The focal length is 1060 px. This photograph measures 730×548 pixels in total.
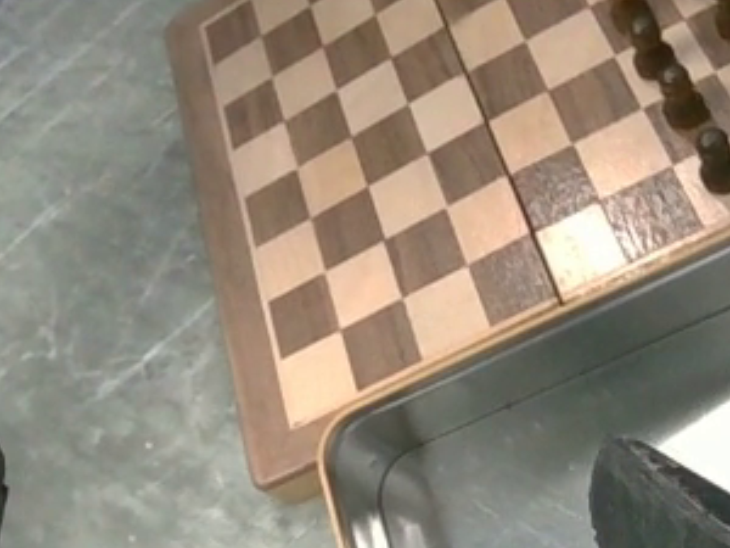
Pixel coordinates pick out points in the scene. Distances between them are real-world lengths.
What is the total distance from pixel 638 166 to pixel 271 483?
0.19 m

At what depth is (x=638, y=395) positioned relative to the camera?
39.2 cm

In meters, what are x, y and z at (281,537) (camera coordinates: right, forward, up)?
(-0.036, 0.440, -0.111)

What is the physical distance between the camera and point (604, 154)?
418mm

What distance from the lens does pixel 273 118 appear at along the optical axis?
0.52m

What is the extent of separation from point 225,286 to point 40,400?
0.13 metres

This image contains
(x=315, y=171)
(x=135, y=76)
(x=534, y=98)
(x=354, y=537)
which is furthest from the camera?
(x=135, y=76)

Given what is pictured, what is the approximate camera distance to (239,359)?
0.46 m

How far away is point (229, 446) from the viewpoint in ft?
1.55

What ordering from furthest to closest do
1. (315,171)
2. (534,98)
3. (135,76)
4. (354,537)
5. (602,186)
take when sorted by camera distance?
(135,76) > (315,171) > (534,98) > (602,186) > (354,537)

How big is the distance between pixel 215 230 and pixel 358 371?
4.61 inches

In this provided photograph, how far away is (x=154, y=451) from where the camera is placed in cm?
49.1

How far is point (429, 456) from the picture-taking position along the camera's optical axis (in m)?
0.42

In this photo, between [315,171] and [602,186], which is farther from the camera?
[315,171]

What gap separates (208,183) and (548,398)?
0.21m

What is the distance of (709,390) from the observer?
381 millimetres

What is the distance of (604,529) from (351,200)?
0.34 metres

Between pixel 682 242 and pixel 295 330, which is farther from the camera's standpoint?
pixel 295 330

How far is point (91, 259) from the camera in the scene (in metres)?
0.57

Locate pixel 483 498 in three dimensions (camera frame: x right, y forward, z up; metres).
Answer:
(0.045, 0.403, -0.086)

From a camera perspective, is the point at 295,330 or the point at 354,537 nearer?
the point at 354,537

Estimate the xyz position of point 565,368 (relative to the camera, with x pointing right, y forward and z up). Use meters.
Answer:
(0.076, 0.401, -0.036)

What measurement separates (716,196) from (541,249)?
0.220 ft
